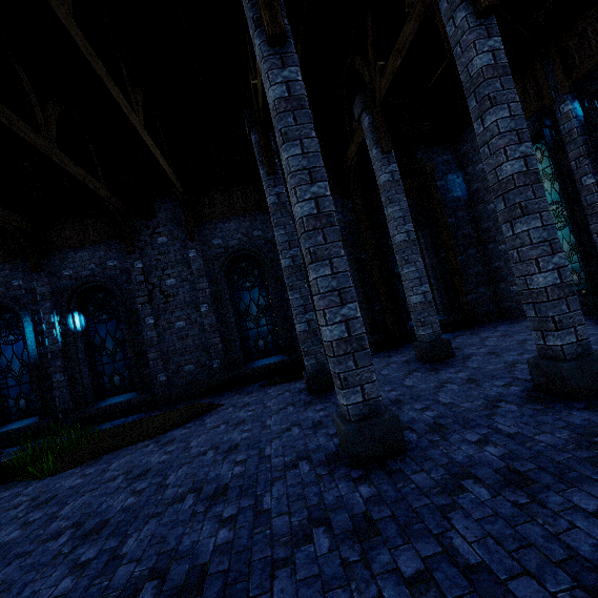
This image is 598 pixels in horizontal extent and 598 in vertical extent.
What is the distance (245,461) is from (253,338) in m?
7.13

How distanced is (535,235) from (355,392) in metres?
3.29

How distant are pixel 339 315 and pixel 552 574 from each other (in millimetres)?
2813

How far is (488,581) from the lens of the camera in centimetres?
220

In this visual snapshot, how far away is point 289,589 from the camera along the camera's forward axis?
2562 millimetres

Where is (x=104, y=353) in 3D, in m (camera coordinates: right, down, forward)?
(-6.64, 1.86, 11.71)

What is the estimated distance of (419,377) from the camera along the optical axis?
7.35 m

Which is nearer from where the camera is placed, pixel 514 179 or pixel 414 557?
pixel 414 557

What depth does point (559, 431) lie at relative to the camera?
3767 mm

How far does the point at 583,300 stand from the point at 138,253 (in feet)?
44.9

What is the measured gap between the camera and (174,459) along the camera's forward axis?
237 inches

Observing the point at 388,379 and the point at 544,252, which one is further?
the point at 388,379

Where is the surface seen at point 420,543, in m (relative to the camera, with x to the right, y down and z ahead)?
(0.96, 1.91, 2.67)

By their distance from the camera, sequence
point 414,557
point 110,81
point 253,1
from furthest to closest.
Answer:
point 110,81 → point 253,1 → point 414,557

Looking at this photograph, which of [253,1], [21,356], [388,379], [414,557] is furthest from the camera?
[21,356]

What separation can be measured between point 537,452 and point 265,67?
561 centimetres

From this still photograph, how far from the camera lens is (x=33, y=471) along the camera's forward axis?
736cm

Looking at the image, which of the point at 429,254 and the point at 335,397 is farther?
the point at 429,254

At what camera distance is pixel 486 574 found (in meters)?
2.26

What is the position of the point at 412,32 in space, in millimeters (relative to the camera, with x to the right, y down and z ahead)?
(2181, -5115, 6249)

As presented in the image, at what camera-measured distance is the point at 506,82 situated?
4678 millimetres

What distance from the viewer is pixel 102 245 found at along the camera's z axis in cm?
1155

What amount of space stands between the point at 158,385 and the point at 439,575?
10654 millimetres
